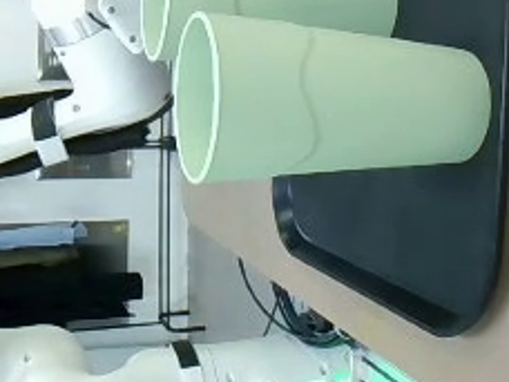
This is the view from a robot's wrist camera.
(1) Is the mint cup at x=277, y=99 under 10 centimetres across? True or false?
Solution: true
(2) In the camera's frame, what displacement brings the black tray at x=411, y=235 to where the mint cup at x=277, y=99 is? Give left/right, up/down and forward/back. Report lengths in centimeters.
Solution: left: 8.1, up: 6.0, back: 14.6
